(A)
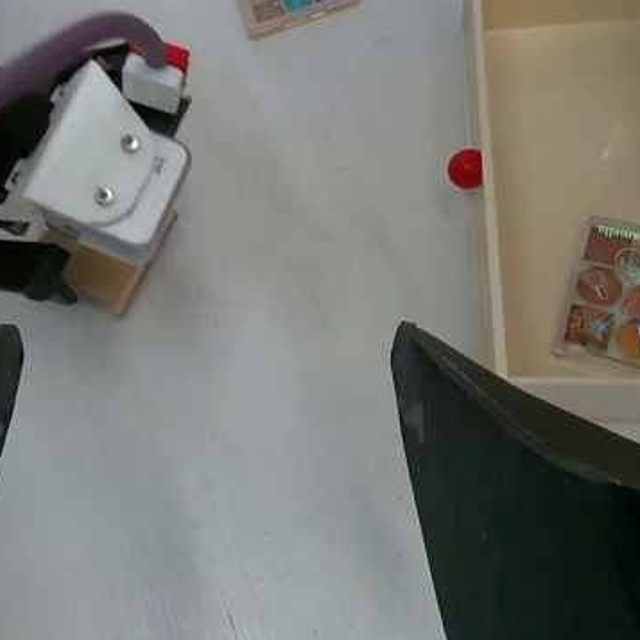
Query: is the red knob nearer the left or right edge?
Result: Right
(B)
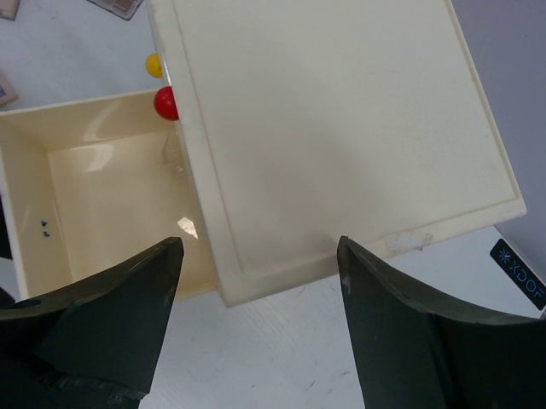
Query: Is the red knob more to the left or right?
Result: Left
